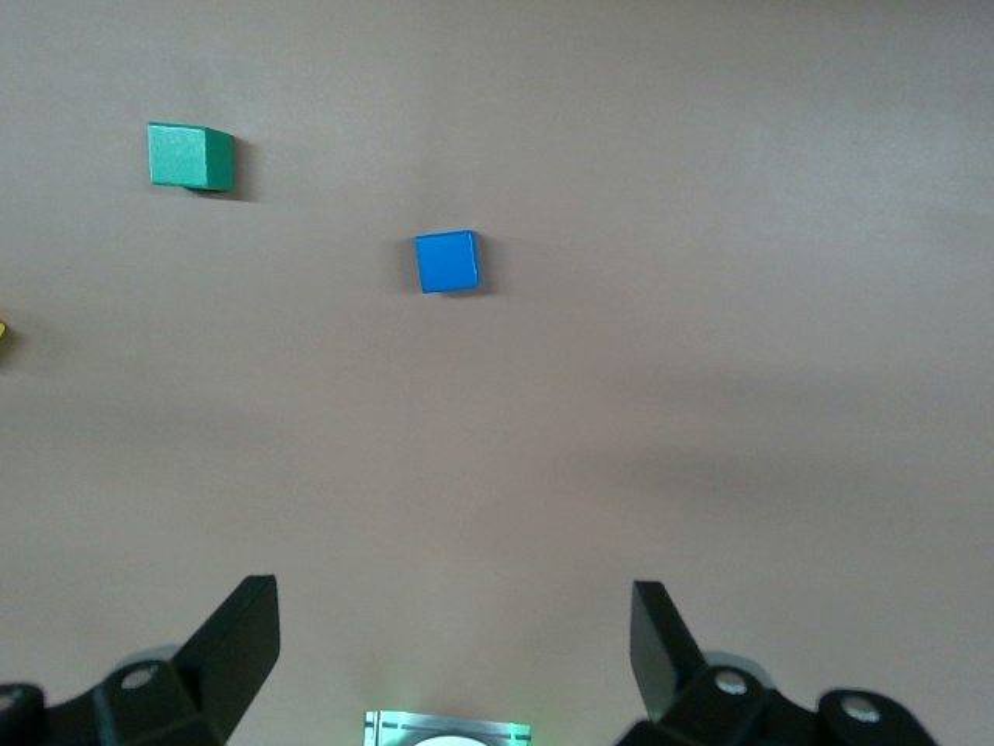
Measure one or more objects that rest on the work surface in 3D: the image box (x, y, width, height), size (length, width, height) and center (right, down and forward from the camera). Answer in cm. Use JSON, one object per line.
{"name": "green cube", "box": [148, 123, 87, 68], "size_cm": [5.7, 5.0, 5.1], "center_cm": [-26.2, -18.7, 52.5]}

